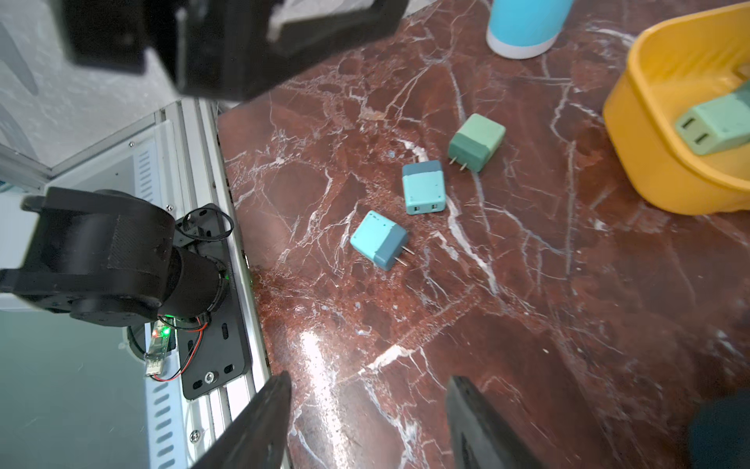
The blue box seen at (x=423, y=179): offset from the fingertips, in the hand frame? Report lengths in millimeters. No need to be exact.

right 56 mm, up 15 mm, forward 203 mm

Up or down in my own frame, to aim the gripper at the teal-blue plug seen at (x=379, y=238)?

down

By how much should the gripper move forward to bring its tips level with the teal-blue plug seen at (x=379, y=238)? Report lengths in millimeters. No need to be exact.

167 mm

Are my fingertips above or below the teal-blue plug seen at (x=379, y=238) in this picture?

below

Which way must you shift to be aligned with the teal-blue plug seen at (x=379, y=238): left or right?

right

